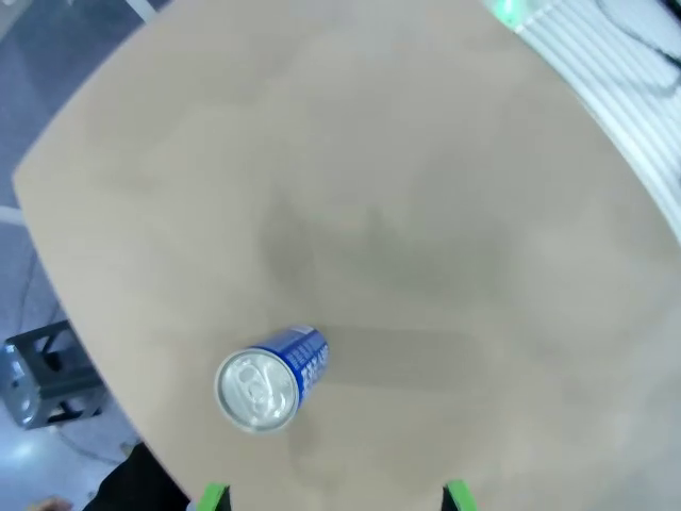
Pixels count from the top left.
**What is the depth value of the blue can located at (271,375), in centimetres? Roughly is fine.**
21

**I want to know how far the spot at (316,185) is from the camera. Measure in centimetres. Roughly is fine.**
33

**Where along the depth axis is the spot at (441,210), counting from the camera, in centimetres? Roughly is fine.**
32

**Where along the depth axis is the spot at (111,40), counting from the camera, in centimetres? Roughly is fine.**
112

**If I'm looking through this camera, how far away is the spot at (558,165), in centimetres? Roughly is fine.**
30

**Could you estimate how far the spot at (190,137) is from the camera, in centimetres? Roughly is fine.**
33

**What depth would a depth sensor at the camera report for the spot at (105,460), in centimetres? Roughly is fine.**
143

**How far is the blue can located at (271,375) away from the spot at (105,460), in centimetres? Roughly is fine.**
186

